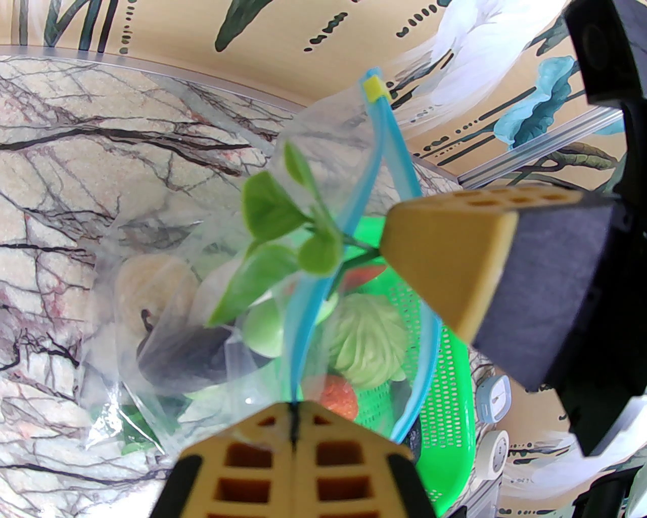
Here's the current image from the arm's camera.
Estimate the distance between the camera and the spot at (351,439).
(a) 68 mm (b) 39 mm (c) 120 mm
(a) 68 mm
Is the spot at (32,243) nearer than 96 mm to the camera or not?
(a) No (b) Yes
(a) No
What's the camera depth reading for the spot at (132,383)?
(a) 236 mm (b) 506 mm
(a) 236 mm
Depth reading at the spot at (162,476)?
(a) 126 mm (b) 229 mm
(b) 229 mm
